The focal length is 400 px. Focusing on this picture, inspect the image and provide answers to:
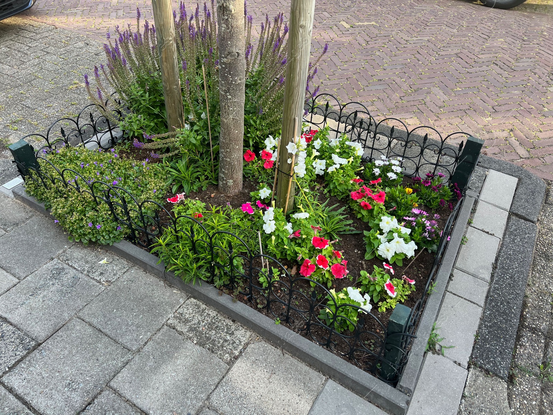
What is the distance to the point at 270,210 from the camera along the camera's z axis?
281 cm

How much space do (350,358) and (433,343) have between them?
1.98ft

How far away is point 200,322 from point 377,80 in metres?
4.23

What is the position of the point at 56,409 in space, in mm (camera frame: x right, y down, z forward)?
(-1200, 1102, 2184)

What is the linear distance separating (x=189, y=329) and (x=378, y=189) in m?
1.83

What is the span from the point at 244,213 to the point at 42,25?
19.2 feet

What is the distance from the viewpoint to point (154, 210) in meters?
3.06

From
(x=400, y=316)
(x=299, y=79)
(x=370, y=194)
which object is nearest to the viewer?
(x=400, y=316)

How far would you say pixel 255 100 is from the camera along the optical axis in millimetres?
3467

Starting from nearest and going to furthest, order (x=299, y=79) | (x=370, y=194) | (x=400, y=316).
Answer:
(x=400, y=316) → (x=299, y=79) → (x=370, y=194)

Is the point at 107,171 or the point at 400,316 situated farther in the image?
the point at 107,171

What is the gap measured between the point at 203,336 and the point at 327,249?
3.29 feet

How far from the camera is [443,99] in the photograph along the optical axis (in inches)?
202

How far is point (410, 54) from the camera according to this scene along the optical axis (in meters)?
6.16

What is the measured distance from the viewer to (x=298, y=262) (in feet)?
9.55

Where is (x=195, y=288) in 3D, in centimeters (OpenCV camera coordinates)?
(-55, 55, 271)

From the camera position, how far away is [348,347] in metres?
2.48

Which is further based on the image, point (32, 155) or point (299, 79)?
point (32, 155)

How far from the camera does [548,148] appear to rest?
445 cm

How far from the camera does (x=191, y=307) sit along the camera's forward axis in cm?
272

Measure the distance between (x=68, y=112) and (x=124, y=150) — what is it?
1396 mm

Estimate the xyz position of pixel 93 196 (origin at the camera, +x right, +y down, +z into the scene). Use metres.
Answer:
(-1.34, -0.08, 2.95)

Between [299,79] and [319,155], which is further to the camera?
[319,155]
